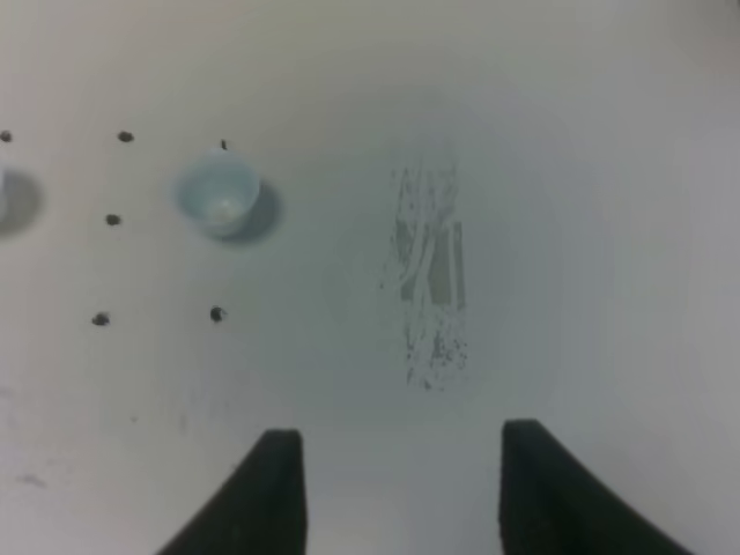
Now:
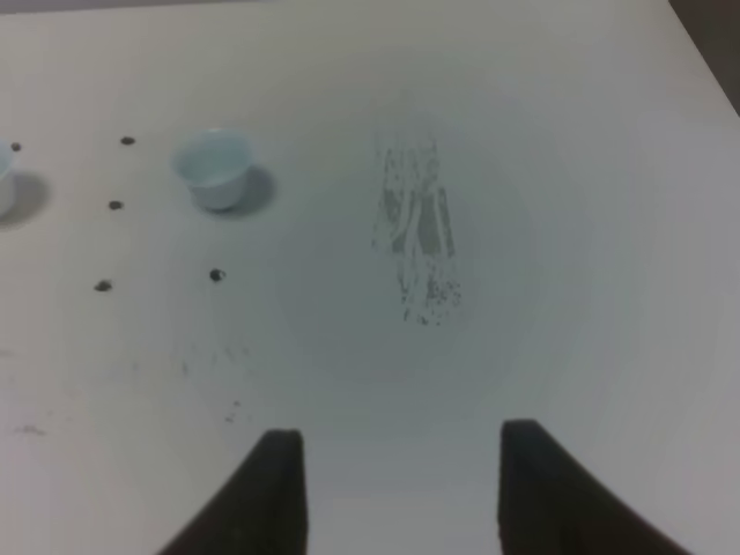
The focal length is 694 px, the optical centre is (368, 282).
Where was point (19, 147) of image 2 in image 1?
[9, 137]
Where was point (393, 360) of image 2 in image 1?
[393, 429]
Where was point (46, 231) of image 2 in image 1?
[41, 248]
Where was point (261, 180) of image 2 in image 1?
[267, 200]
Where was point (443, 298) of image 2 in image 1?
[448, 359]
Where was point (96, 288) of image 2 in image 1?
[93, 321]
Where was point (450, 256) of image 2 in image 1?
[459, 308]
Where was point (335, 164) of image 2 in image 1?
[347, 184]
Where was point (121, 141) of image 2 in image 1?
[118, 137]
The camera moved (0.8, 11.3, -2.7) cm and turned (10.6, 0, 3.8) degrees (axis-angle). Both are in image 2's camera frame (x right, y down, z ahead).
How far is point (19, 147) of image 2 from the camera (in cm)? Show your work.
Match in image 1: (9, 137)
Lens distortion: small
Without the rotation = (9, 137) rotated by (-10.6, 0, -3.8) degrees = (11, 291)
Disparity in y = 291 - 147 = 144 px
Pixels from centre = 291 - 282 = 9 px
Depth = (focal length * move down - pixels from centre * move ahead) / disparity = (694 * 11.3 - 9 * (-2.7)) / 144 = (7842.2 - (-24.3)) / 144 = 7866.5 / 144 = 54.6 cm
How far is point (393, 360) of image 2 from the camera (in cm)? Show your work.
Match in image 1: (393, 429)
Lens distortion: small
Without the rotation = (393, 429) rotated by (-10.6, 0, -3.8) degrees = (409, 568)
Disparity in y = 568 - 360 = 208 px
Pixels from centre = 568 - 282 = 286 px
Depth = (focal length * move down - pixels from centre * move ahead) / disparity = (694 * 11.3 - 286 * (-2.7)) / 208 = (7842.2 - (-772.2)) / 208 = 8614.4 / 208 = 41.4 cm
